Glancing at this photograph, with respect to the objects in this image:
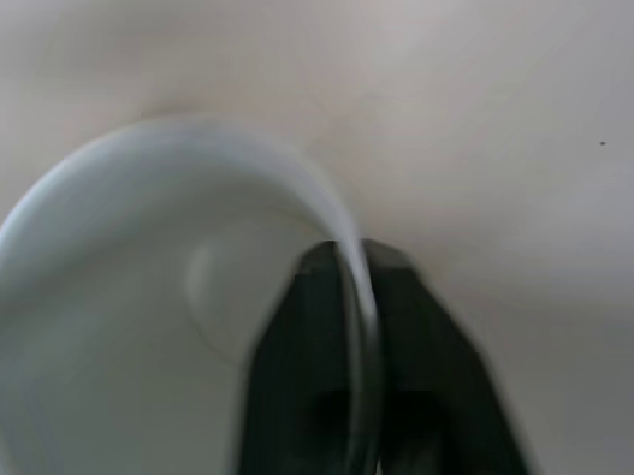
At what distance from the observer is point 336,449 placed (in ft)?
0.205

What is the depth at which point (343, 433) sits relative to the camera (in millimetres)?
64

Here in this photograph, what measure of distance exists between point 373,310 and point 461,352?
0.044 feet

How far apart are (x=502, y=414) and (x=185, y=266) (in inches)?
3.76

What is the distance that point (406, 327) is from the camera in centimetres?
6.7

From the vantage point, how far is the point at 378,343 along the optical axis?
0.223ft

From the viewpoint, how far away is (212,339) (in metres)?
0.139

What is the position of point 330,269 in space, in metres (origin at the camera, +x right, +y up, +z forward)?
(0.002, -0.005, 0.074)

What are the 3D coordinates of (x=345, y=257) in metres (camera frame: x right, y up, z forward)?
(0.005, -0.003, 0.077)

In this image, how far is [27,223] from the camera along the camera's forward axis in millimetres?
86

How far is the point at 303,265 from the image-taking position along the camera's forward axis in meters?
0.075

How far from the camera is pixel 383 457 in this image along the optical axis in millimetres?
69

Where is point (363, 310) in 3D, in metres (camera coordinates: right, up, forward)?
(0.007, -0.011, 0.071)

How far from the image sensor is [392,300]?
0.231 feet
